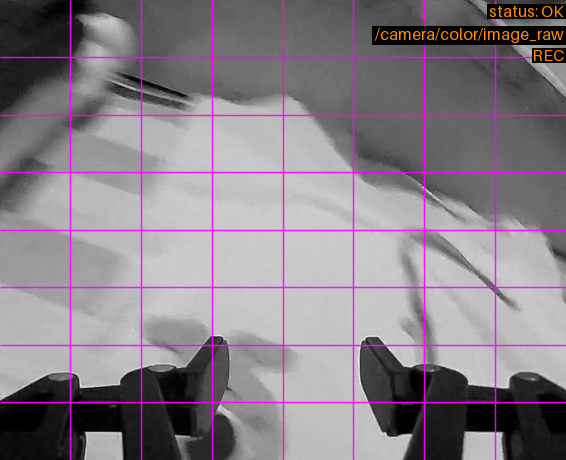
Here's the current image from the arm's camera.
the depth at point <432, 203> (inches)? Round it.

19 inches.

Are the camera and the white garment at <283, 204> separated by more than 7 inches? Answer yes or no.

Yes.

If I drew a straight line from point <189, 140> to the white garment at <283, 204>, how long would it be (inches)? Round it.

5 inches.

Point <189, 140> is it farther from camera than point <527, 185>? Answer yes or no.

No.

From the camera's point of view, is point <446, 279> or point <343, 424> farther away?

Point <446, 279>.

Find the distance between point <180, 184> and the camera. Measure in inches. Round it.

16 inches.

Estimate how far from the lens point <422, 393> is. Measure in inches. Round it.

4 inches.

